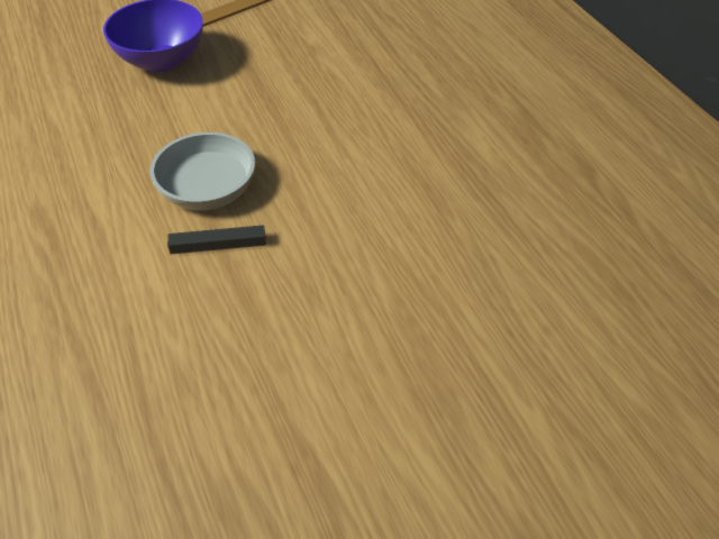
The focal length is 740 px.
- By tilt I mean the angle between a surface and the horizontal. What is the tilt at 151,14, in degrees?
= 67
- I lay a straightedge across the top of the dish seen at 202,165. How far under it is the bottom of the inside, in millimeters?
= 14
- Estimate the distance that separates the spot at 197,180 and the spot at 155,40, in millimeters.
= 209
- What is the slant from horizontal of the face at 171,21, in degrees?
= 57
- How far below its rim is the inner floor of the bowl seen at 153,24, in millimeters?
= 35
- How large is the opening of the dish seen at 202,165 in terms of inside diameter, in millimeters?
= 76
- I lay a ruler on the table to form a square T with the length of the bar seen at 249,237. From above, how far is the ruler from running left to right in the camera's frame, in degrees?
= 82
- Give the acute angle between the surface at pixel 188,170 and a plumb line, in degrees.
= 90
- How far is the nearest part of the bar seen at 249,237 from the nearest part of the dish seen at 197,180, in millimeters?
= 23
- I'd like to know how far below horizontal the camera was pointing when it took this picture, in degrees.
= 49
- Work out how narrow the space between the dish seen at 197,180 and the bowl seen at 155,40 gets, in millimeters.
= 100
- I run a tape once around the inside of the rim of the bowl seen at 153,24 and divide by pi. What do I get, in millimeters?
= 86
